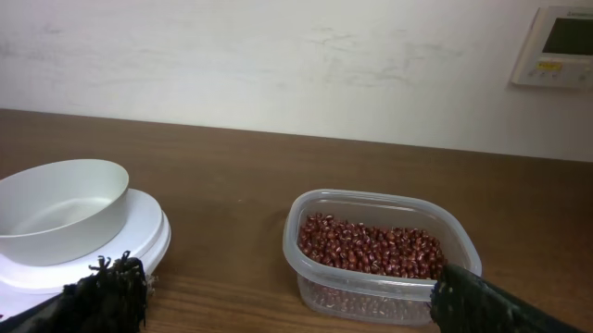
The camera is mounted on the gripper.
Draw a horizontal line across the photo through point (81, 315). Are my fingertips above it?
yes
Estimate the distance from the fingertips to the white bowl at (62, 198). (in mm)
332
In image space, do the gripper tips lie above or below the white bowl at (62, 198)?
below
